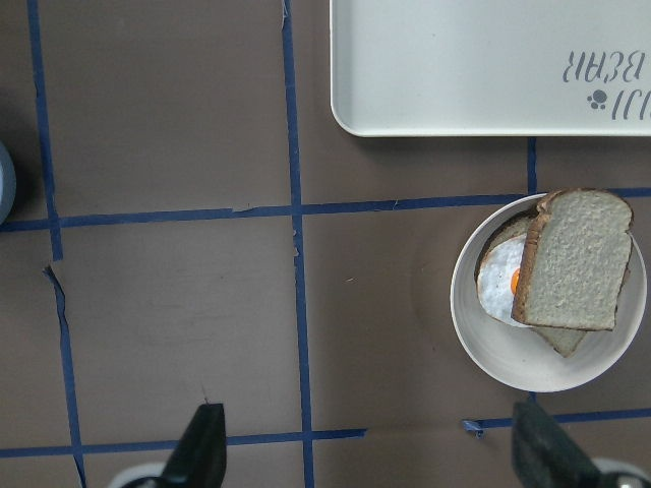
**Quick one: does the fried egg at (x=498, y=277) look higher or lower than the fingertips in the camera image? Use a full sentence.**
The fried egg at (x=498, y=277) is higher in the camera image.

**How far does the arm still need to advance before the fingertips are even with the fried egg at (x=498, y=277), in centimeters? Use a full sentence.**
Depth-wise, along the approach, the fried egg at (x=498, y=277) lies in front of the fingers by 30.6 centimeters.

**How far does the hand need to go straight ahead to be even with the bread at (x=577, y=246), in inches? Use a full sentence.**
Moving straight along its axis, the tool tip reaches the level of the bread at (x=577, y=246) after 11.5 inches.

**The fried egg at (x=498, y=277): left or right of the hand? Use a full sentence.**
Horizontally, the fried egg at (x=498, y=277) is offset from the gripper to the right.

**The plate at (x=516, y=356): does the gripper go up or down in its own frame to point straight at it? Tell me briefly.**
The gripper should go down.

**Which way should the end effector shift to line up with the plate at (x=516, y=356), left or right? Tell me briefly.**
Measured against the claw, the plate at (x=516, y=356) lies right.

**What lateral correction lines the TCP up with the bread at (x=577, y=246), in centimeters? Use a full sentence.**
The TCP must translate sideways to align with the bread at (x=577, y=246), by 22.1 centimeters right.

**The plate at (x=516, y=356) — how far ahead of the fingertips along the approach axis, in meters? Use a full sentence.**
Along the gripper's pointing direction, the plate at (x=516, y=356) lies ahead of the fingertips by 0.326 meters.

